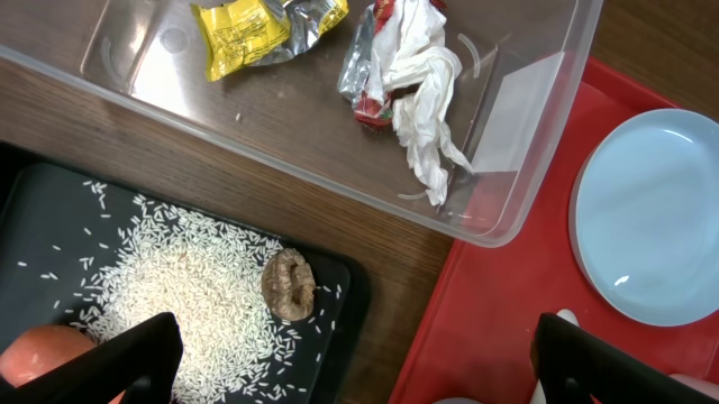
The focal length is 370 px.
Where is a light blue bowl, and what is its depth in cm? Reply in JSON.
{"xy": [645, 198], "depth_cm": 32.4}
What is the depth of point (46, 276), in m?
0.253
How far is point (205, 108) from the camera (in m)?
0.272
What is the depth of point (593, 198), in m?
0.316
